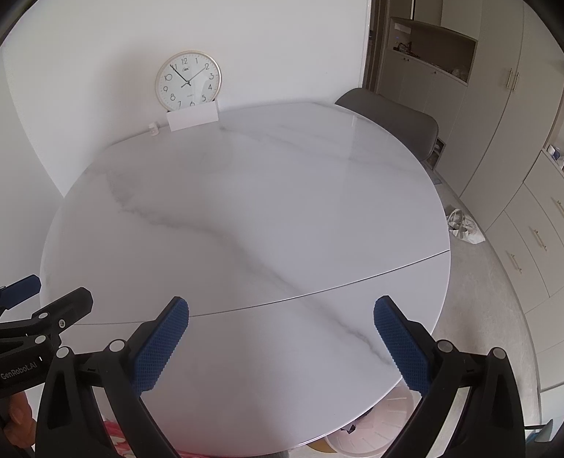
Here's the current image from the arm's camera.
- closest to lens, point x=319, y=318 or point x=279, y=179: Point x=319, y=318.
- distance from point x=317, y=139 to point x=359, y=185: 22.5 centimeters.
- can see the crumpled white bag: Y.
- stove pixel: Not visible.
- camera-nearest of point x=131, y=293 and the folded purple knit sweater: Folded purple knit sweater not visible.
